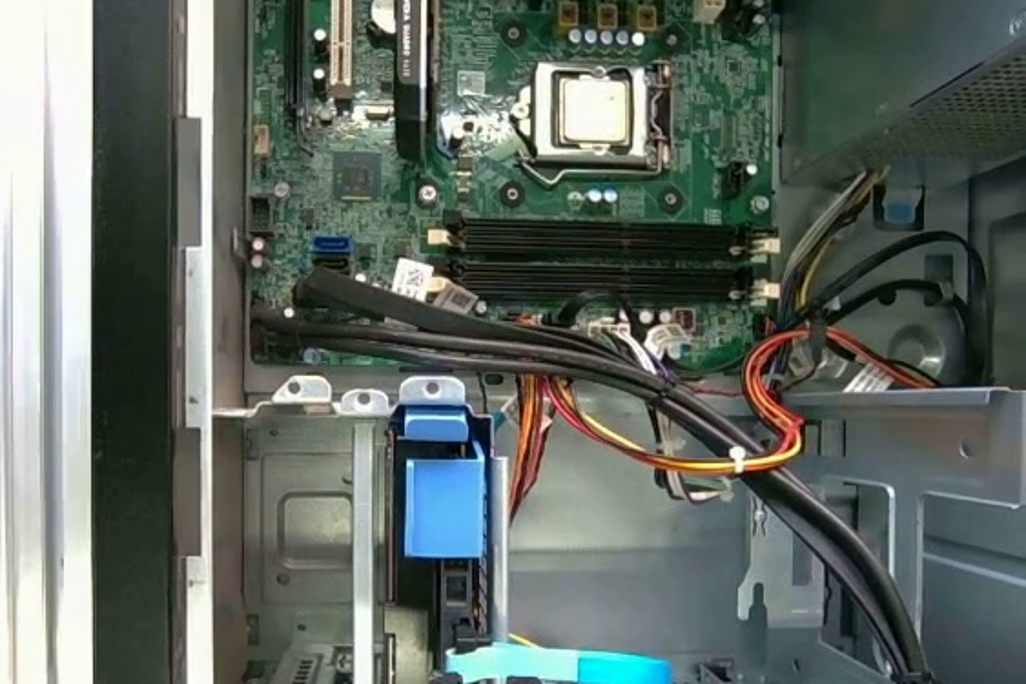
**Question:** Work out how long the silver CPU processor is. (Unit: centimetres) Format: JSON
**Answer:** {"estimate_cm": 7}

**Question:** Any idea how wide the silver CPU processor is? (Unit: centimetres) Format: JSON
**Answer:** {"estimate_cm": 5}

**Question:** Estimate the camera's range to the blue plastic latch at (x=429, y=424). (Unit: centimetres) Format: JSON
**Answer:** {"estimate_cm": 19}

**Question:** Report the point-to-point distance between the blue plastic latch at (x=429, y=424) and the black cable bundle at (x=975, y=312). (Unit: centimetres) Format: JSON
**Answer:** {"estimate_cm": 31}

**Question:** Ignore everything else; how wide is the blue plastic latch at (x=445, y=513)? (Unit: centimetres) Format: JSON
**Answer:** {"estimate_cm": 2}

